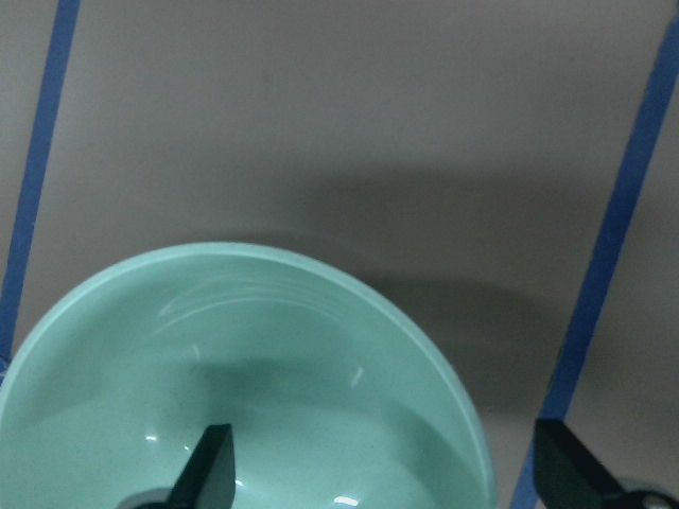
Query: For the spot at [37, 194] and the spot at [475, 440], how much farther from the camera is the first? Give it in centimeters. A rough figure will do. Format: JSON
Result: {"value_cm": 7}
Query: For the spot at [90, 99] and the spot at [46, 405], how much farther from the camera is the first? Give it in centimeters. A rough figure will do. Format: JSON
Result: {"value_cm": 5}
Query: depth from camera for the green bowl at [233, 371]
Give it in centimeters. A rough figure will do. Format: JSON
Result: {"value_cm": 19}
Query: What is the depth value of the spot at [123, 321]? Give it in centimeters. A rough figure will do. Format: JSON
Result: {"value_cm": 16}
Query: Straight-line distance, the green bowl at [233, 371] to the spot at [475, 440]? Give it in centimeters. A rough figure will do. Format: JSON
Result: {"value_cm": 10}
